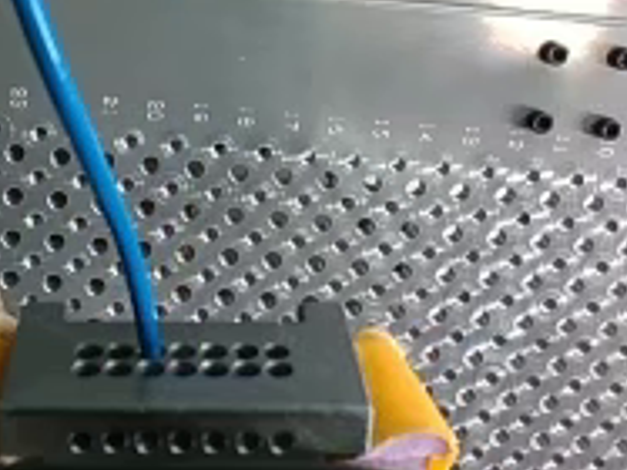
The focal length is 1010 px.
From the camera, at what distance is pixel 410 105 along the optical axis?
45.0cm

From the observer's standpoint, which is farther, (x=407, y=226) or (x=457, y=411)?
(x=457, y=411)

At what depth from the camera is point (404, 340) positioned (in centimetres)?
48.7

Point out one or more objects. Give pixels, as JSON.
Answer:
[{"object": "connector", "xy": [182, 384]}]

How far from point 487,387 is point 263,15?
8.21 inches

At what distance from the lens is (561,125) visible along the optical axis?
463 mm

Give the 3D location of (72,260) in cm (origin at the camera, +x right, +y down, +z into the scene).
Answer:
(-11.0, 1.2, 45.1)

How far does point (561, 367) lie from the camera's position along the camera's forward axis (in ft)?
1.658

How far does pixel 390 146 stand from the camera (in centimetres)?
45.5

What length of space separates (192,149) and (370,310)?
0.114 m

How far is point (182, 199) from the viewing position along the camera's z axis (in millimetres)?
449

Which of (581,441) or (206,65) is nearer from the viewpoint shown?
(206,65)

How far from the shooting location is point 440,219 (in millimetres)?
470

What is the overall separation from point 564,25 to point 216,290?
190 millimetres

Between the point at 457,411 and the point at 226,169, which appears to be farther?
the point at 457,411

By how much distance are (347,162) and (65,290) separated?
0.141 meters

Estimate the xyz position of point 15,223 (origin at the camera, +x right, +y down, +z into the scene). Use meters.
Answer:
(-0.134, -0.005, 0.441)

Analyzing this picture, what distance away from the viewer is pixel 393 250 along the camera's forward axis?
47.1cm
